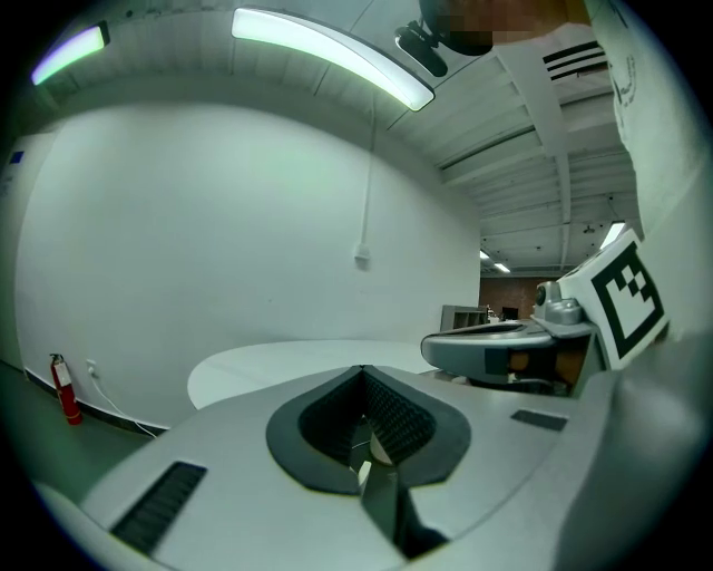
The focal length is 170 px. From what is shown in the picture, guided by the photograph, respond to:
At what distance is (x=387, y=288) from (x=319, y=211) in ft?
2.285

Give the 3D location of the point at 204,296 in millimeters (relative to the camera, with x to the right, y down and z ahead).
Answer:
(-765, 56, 667)

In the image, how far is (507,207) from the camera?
6.255 ft

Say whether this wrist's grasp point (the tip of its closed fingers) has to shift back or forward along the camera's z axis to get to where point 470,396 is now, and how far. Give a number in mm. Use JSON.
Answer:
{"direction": "back", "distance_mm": 57}

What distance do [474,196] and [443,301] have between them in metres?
1.664

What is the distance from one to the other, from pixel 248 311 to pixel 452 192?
7.531 feet

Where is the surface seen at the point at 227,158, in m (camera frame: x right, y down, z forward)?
(-0.732, -0.711, 0.670)

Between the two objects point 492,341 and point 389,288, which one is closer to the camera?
point 492,341

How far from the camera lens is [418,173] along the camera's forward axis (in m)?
1.393

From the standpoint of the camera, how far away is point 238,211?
29.02 inches

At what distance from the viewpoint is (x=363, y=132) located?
42.94 inches

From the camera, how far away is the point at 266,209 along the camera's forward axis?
0.808 m

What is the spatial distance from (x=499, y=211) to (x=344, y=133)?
2.550m

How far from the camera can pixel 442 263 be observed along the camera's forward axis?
5.104 feet

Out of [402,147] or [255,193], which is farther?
[402,147]

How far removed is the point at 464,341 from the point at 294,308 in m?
0.903

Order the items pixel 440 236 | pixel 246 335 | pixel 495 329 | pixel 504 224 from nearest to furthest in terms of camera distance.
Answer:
pixel 495 329 < pixel 246 335 < pixel 440 236 < pixel 504 224

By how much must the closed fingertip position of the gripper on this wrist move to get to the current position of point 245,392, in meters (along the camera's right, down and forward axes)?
(-0.324, 0.248, 0.264)

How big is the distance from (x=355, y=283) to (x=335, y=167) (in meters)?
0.799

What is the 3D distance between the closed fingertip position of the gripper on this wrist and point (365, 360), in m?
0.713

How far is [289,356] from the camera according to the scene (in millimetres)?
674

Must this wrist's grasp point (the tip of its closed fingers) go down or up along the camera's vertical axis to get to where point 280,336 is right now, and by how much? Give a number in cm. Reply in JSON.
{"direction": "down", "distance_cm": 22.9}

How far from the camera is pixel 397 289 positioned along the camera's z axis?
1.255 m

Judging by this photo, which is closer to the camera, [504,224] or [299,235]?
[299,235]

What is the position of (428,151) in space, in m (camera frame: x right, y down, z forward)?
(0.724, -1.377, 1.382)

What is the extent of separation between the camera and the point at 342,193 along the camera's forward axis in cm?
102.4

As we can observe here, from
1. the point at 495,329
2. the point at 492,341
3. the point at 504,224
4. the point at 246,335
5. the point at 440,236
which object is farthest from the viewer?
the point at 504,224
